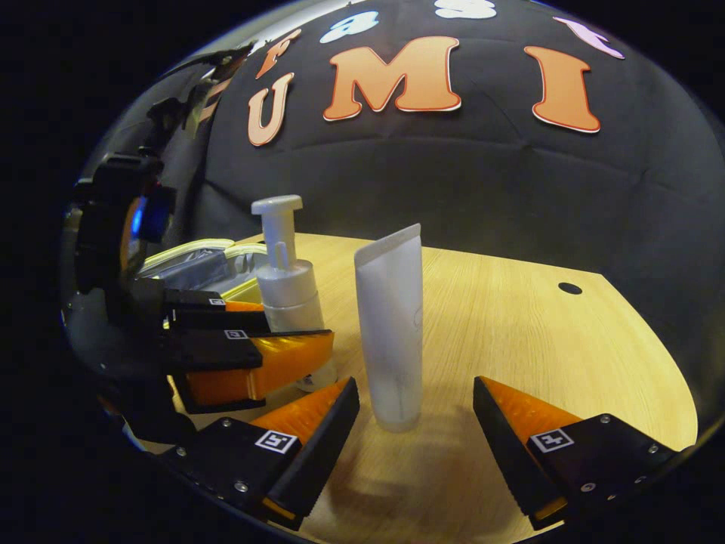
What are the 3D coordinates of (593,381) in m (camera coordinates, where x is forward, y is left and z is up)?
(0.143, -0.241, -0.139)

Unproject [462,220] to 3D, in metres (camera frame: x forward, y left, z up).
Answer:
(0.516, -0.227, 0.139)

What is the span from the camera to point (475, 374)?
20.8 cm

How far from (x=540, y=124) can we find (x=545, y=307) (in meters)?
0.419

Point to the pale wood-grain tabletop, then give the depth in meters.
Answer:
(532, 332), 0.253 meters

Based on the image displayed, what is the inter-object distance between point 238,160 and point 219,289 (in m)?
0.685

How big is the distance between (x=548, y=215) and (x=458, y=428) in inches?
19.78

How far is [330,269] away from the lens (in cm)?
50.5

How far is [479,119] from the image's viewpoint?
368mm

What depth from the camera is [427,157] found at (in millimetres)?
475

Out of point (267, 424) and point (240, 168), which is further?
point (240, 168)

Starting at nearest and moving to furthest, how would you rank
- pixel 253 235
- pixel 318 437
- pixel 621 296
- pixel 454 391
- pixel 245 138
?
pixel 318 437 < pixel 454 391 < pixel 621 296 < pixel 245 138 < pixel 253 235

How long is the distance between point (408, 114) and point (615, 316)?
631 millimetres

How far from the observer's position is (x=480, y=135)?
15.22 inches

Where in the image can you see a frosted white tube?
(392, 325)

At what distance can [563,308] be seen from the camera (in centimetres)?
28.7

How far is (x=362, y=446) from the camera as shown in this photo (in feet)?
0.482

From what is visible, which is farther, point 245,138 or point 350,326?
point 245,138

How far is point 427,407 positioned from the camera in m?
0.179
